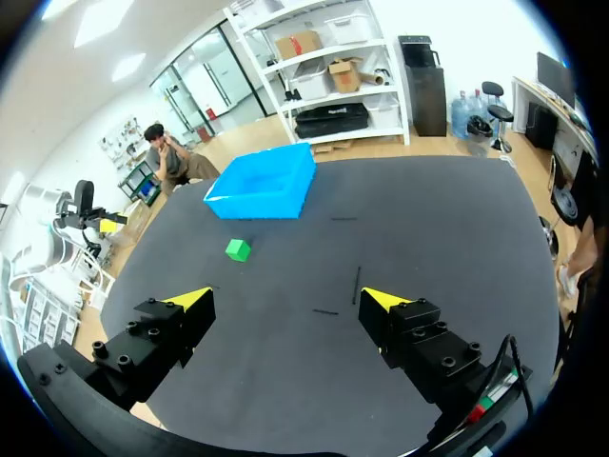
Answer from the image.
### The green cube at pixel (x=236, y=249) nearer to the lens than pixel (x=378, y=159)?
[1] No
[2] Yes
2

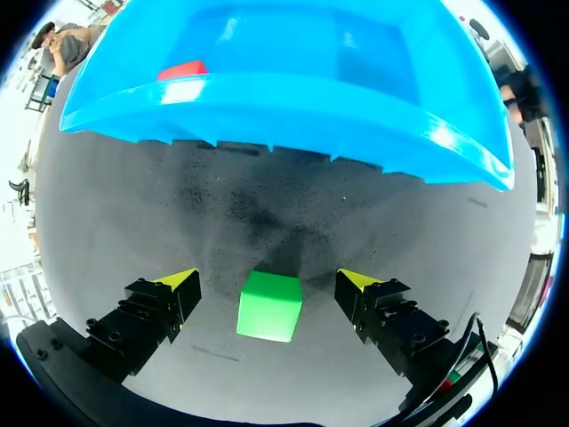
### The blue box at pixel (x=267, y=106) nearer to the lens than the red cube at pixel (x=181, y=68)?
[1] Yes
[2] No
1

